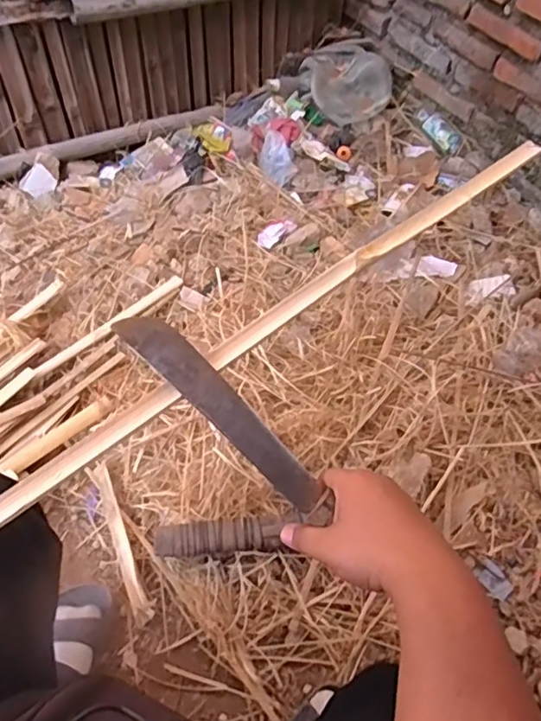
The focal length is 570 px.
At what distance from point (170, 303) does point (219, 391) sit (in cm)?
65.0

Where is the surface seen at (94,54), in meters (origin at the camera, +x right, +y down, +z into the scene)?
(-0.386, -0.672, 1.241)

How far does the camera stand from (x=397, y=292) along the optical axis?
1.101m

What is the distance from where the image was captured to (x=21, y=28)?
44.52 inches

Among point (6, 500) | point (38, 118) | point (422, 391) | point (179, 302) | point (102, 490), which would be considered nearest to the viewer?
point (6, 500)

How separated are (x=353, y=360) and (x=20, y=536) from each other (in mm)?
628

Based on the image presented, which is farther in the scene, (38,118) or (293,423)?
(38,118)

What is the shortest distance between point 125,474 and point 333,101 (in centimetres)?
109.0

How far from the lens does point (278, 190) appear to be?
1.309 metres

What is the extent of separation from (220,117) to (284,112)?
0.167m

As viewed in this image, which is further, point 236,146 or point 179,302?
point 236,146

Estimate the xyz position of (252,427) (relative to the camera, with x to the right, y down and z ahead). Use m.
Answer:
(-0.014, 0.055, 0.461)

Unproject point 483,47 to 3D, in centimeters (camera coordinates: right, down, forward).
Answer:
(48.3, -70.9, 128.5)

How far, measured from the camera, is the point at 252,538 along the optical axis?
80.1cm

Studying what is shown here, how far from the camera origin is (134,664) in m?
0.748

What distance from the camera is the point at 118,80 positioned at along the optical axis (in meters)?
1.309

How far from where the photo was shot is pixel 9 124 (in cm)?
122.1

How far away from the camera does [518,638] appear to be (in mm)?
763

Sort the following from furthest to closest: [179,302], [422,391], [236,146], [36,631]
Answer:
[236,146] → [179,302] → [422,391] → [36,631]

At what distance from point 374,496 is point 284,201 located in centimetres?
97.5

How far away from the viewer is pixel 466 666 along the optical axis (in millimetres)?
327

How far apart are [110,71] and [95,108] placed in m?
0.088
